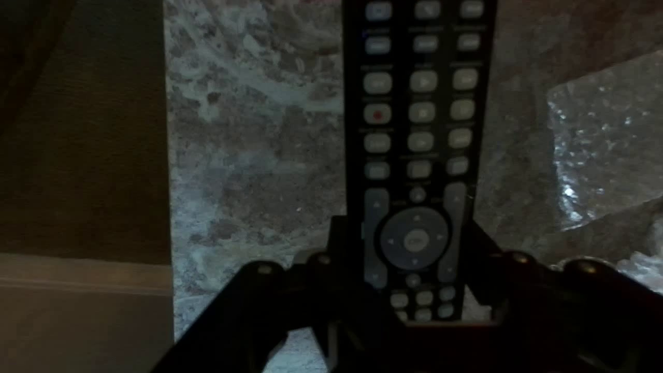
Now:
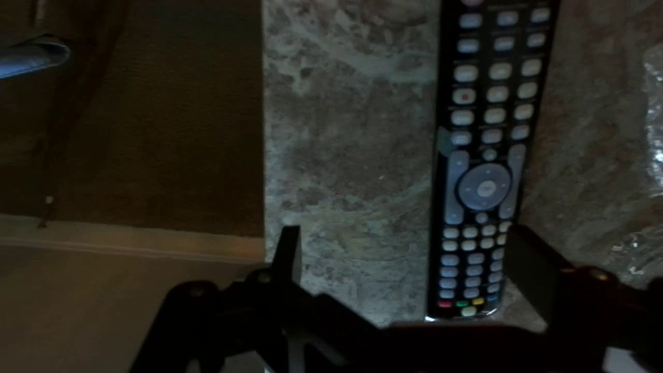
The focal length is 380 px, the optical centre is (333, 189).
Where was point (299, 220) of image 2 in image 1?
[210, 255]
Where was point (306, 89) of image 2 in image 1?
[215, 115]
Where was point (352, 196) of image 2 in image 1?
[268, 229]
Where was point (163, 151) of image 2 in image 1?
[96, 175]
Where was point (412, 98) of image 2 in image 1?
[327, 128]
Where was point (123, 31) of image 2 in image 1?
[54, 47]
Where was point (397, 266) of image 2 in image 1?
hidden
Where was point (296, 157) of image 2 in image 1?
[205, 186]
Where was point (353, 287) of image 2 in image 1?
hidden
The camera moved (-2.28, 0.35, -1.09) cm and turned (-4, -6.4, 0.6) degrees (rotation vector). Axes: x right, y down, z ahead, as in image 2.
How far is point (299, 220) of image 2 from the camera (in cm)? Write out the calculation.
Same point in image 1: (210, 255)
Lens distortion: small
Without the rotation = (210, 255) rotated by (4, 6.4, -0.6) degrees = (257, 227)
Shift in x = 257 - 299 = -42 px
Pixels from centre = 257 - 333 = -76 px
Depth = (focal length * move right - pixels from centre * move ahead) / shift = (380 * (-2.28) - (-76) * (-1.09)) / (-42) = (-866.4 - 82.84) / (-42) = -949.24 / (-42) = 22.6 cm
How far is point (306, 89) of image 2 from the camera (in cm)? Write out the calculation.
Same point in image 1: (215, 115)
Lens distortion: small
Without the rotation = (215, 115) rotated by (4, 6.4, -0.6) degrees = (258, 91)
Shift in x = 258 - 306 = -48 px
Pixels from centre = 258 - 333 = -75 px
Depth = (focal length * move right - pixels from centre * move ahead) / shift = (380 * (-2.28) - (-75) * (-1.09)) / (-48) = (-866.4 - 81.75) / (-48) = -948.15 / (-48) = 19.8 cm
